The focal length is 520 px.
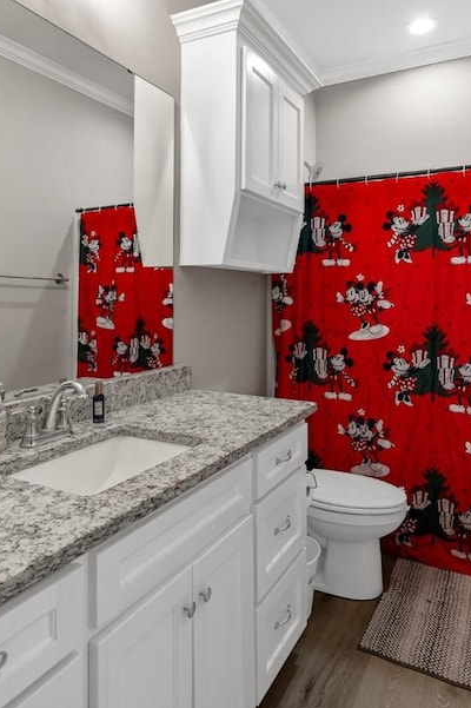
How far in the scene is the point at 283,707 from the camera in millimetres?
1760

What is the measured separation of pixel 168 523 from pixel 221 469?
225mm

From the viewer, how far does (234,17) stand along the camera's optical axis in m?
1.77

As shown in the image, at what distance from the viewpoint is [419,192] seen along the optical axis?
244cm

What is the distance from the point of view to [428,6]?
2385 mm

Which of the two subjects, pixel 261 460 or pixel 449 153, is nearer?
pixel 261 460

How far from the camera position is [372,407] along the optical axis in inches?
104

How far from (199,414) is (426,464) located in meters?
1.39

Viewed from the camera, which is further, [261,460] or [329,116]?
[329,116]

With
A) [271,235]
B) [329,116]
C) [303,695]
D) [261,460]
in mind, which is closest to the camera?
[261,460]

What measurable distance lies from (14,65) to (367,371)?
202 centimetres

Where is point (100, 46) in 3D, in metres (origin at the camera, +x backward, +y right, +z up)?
(-1.57, -0.43, 0.99)

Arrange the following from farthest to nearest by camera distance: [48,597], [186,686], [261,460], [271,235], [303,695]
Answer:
1. [271,235]
2. [303,695]
3. [261,460]
4. [186,686]
5. [48,597]

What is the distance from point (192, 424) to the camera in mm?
1563

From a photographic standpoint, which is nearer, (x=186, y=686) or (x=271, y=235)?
(x=186, y=686)

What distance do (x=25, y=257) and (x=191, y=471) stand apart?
713 mm

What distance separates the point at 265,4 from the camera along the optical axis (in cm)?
241

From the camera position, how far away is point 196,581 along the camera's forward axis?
120 centimetres

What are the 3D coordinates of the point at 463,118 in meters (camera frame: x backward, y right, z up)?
(-2.79, 1.27, 1.32)

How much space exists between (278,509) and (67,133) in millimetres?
1277

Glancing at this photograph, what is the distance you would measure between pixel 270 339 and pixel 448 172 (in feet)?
4.02

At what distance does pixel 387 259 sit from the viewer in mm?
2557

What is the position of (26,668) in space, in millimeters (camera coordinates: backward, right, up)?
(-792, -298, -442)
